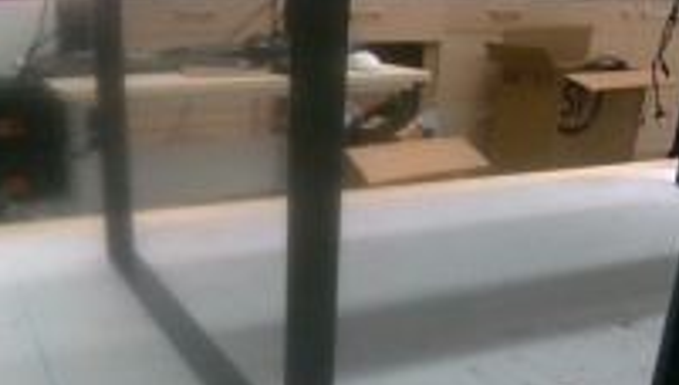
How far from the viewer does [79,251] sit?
14.87 inches

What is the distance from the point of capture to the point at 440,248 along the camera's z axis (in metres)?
0.423

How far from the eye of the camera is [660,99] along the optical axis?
220.2 cm

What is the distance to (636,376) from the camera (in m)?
0.290

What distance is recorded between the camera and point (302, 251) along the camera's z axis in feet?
0.618

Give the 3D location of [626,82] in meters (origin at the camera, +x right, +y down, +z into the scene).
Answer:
(0.773, -0.296, 2.186)

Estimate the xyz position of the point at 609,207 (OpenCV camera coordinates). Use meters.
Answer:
(0.175, 0.011, 0.520)

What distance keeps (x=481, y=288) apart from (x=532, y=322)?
0.126ft

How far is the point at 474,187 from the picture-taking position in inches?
21.80

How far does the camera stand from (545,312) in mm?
343

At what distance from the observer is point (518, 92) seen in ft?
8.398

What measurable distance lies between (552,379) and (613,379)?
23mm

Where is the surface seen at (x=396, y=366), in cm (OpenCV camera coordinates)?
(2.1, 6.7, 28.5)

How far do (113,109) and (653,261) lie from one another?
0.294 m

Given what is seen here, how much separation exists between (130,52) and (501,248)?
0.230 meters

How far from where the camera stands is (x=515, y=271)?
391mm
